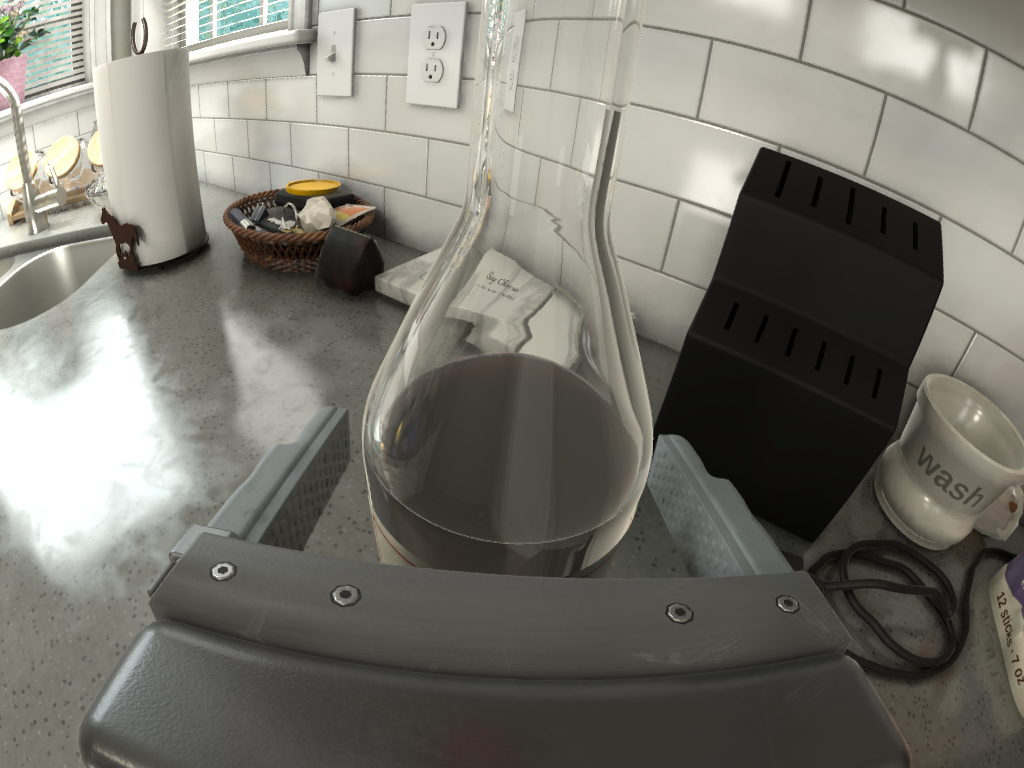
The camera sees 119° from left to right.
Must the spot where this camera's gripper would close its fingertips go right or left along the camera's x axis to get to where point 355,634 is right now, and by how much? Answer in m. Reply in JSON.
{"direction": "left", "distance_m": 0.018}

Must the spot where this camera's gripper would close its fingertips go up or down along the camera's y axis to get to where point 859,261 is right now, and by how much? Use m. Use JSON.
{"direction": "up", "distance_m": 0.097}

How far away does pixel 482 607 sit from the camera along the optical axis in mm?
66

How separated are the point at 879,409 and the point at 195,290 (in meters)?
0.664

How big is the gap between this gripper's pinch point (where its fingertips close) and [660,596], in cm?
9.6

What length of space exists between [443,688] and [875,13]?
467 millimetres

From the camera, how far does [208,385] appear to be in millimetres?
369

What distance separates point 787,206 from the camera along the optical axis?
260 millimetres

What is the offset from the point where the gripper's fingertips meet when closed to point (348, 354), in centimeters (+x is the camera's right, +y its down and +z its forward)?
(-14.3, -4.8, 26.1)

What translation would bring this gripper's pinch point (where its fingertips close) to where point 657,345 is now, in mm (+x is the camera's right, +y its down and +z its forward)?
(153, -61, 327)

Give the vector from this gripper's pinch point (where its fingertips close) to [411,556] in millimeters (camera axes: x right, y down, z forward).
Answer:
(-20, 17, -58)

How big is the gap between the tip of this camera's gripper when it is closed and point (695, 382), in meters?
0.182

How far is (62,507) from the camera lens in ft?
0.797

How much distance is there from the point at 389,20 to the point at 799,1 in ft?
1.475

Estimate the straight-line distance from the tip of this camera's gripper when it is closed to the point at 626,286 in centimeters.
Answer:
36.2

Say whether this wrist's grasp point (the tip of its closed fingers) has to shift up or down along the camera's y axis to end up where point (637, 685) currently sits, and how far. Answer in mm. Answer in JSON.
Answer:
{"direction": "down", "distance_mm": 17}

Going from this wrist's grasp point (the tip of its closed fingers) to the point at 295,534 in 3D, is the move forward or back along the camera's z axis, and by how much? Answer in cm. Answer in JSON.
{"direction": "back", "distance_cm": 5.3}

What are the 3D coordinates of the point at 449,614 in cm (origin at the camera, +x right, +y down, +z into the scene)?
(-0.9, 3.3, 6.4)

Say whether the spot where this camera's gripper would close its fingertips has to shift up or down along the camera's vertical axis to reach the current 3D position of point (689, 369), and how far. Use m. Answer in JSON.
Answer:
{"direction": "up", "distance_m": 0.031}

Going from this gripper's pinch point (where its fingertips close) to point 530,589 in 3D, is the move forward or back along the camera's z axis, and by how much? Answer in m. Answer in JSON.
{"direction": "back", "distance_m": 0.091}
